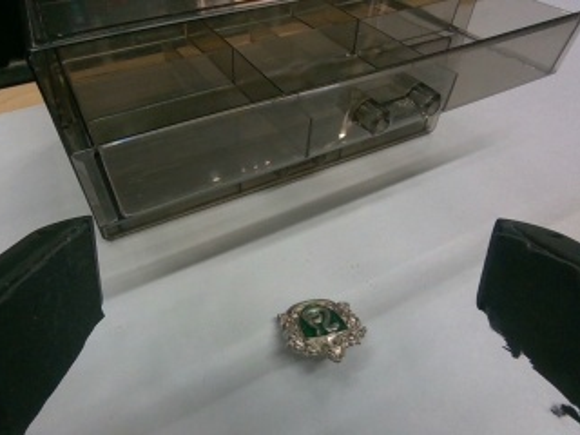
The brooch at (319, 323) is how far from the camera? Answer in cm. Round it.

17

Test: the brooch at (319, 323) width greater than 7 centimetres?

no

